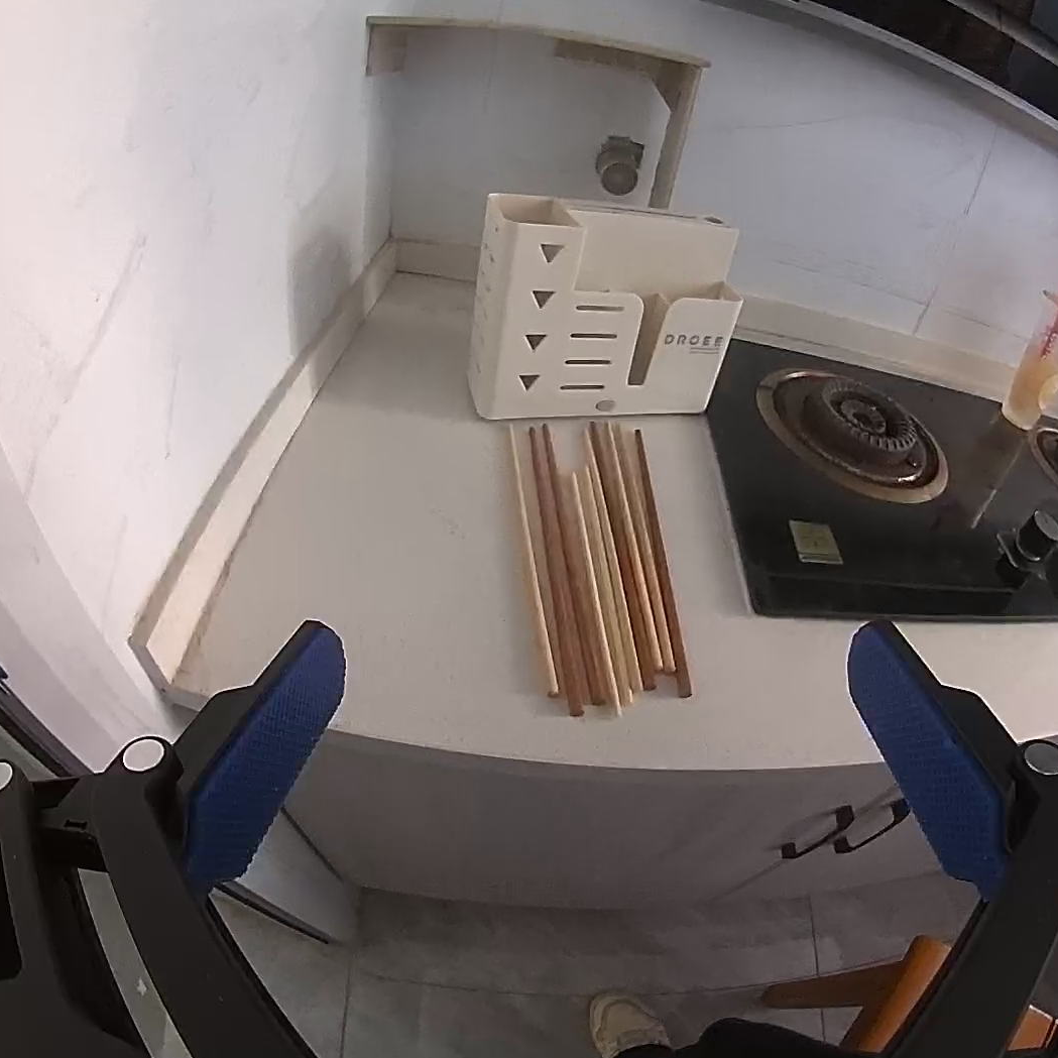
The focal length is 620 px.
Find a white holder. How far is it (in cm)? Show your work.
Location: (599, 307)
Edges: (597, 413), (616, 206)
Span in pixels = √((616 - 597)² + (413 - 206)²) = 208 px
Real span ≈ 17.2 cm
Distance = focal length · real span / span in pixels = 620 · 17.2 / 208 = 51.3 cm
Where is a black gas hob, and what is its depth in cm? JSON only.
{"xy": [874, 493], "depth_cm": 50.1}
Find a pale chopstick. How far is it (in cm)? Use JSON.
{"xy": [526, 539], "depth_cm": 39.2}
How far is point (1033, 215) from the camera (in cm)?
65.2
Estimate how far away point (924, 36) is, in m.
0.44
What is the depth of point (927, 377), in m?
0.77
